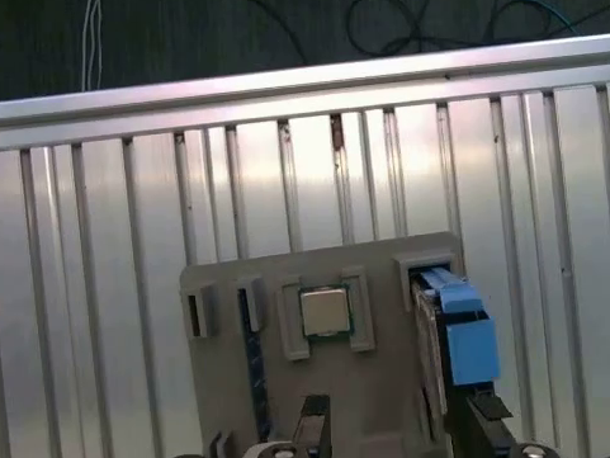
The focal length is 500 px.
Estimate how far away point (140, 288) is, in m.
0.383
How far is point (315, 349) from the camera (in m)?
0.366
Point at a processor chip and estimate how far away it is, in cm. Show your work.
Position in the image: (327, 311)
Endpoints: (323, 288), (328, 336)
Span in pixels = √((328 − 323)² + (336 − 288)²) = 48 px
Real span ≈ 3.4 cm
Distance = focal length × real span / span in pixels = 500 × 3.4 / 48 = 35.4 cm
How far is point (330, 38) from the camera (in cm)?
121.3
